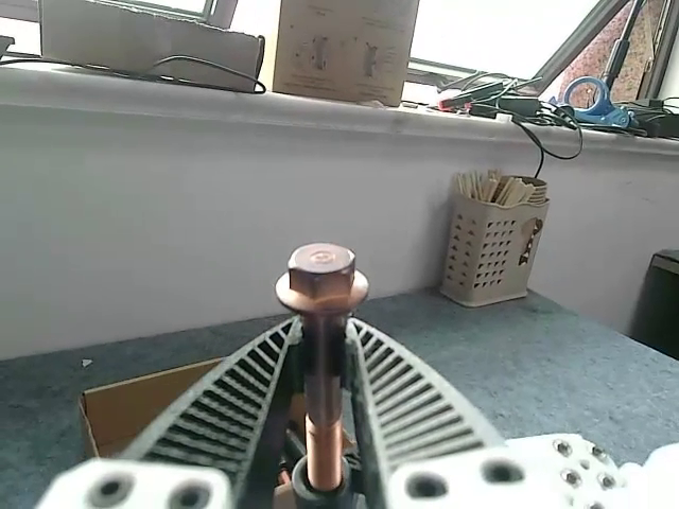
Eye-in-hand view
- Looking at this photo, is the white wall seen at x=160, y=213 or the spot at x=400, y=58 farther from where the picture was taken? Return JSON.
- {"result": "spot at x=400, y=58"}
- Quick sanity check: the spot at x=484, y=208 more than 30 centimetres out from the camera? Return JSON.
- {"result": true}
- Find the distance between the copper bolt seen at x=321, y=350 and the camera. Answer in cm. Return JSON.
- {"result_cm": 11.8}
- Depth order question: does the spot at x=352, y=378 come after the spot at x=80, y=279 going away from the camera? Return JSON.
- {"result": false}
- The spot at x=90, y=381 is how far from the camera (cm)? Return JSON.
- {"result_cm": 43.8}
